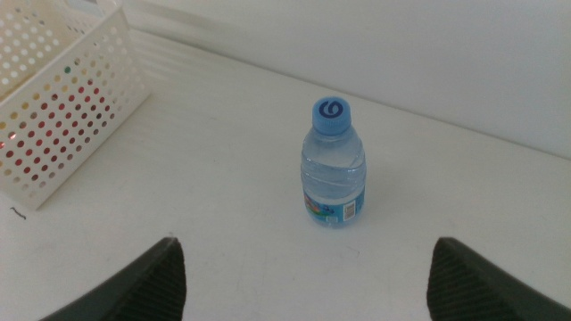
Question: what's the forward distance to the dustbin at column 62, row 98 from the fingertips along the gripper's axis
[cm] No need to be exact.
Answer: 36 cm in the pointing direction.

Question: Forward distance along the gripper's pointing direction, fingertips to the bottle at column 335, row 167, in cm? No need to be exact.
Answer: The bottle at column 335, row 167 is 23 cm ahead.

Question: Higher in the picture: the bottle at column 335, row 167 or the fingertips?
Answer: In the picture, the bottle at column 335, row 167 appears higher than the fingertips.

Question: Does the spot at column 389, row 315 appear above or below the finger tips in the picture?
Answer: In the picture, the spot at column 389, row 315 is below the finger tips.

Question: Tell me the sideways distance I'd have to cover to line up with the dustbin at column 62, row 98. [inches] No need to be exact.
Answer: About 10 in to the left.

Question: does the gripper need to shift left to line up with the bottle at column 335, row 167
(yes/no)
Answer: No.

